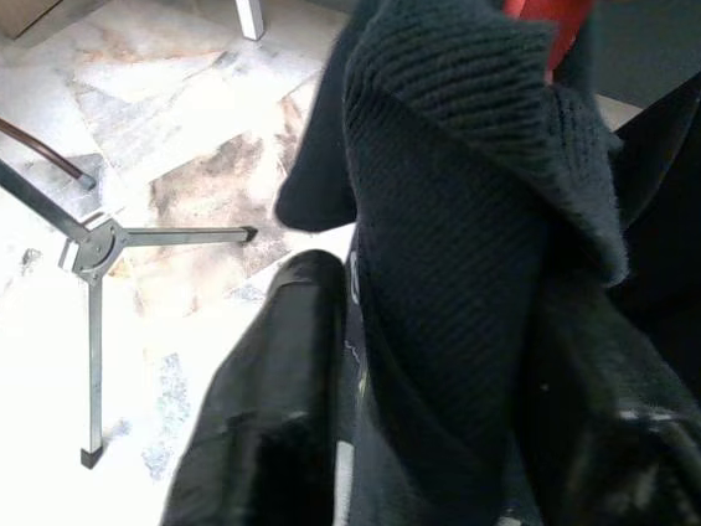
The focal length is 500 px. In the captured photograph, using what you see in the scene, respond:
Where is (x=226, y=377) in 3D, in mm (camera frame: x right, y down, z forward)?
(-16, 15, 64)

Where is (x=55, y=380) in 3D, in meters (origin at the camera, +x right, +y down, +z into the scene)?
(-0.509, 0.202, 0.848)

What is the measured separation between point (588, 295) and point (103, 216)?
2.230 ft

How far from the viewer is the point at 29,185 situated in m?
0.512

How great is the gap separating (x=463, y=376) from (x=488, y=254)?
17 mm

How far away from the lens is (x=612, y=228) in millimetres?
67

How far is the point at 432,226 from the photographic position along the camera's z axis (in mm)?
67

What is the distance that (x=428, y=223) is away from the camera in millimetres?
67

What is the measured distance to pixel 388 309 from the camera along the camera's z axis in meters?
0.073

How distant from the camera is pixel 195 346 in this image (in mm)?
875

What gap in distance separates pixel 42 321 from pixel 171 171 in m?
0.384

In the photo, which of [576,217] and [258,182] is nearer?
[576,217]

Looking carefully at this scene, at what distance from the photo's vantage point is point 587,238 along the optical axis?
66mm

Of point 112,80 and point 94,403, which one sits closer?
point 94,403

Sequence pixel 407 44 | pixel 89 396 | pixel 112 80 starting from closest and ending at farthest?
pixel 407 44 < pixel 89 396 < pixel 112 80

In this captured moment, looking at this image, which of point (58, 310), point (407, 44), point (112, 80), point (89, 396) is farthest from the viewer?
point (112, 80)

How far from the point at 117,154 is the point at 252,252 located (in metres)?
0.397

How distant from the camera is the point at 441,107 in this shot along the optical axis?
6.1 centimetres

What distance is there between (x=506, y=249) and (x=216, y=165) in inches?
41.81

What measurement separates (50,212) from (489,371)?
593 mm

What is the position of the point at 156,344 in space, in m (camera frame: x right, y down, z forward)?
(-0.342, 0.143, 0.876)

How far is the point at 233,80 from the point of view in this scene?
1177 mm
